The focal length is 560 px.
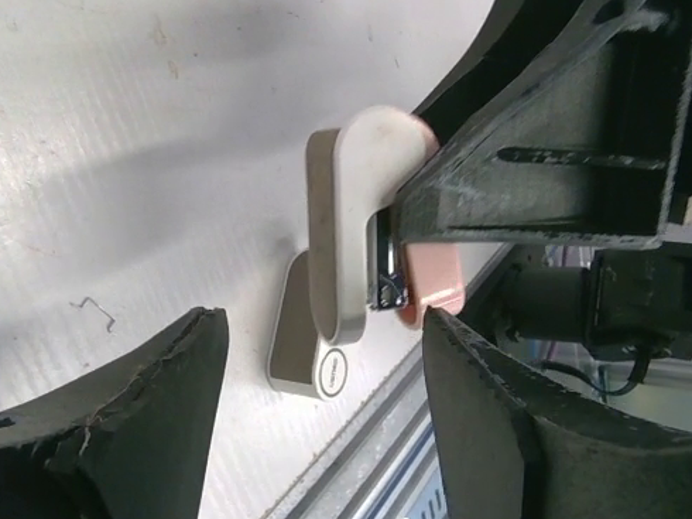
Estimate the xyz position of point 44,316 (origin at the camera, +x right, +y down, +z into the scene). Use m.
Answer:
(-0.093, 0.017, 0.165)

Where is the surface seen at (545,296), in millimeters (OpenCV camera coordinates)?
(156, 29, 442)

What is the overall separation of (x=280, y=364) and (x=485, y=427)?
0.160 metres

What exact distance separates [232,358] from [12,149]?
11.4cm

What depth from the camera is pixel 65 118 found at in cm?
17.0

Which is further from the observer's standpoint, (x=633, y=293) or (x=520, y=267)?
(x=520, y=267)

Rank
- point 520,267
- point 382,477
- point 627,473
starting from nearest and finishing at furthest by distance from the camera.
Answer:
1. point 627,473
2. point 382,477
3. point 520,267

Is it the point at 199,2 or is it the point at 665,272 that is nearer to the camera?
the point at 199,2

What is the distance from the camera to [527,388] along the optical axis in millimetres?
91

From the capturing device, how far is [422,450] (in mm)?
368

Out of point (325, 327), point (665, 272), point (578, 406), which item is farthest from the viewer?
point (665, 272)

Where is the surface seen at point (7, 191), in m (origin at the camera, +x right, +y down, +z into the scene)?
(-0.099, -0.020, 0.156)

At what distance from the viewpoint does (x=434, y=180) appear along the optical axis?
14.4 centimetres

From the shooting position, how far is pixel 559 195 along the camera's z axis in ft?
0.533

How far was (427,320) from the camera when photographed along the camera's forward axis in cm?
14.3

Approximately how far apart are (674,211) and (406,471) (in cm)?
24.2

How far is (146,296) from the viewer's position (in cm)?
19.5

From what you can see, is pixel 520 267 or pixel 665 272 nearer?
pixel 665 272

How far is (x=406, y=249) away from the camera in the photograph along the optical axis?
0.152 metres

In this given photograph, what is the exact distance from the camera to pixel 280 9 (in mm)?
252

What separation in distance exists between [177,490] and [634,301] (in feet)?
1.211

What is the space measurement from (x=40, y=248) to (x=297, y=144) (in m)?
0.131

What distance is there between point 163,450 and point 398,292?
3.17 inches
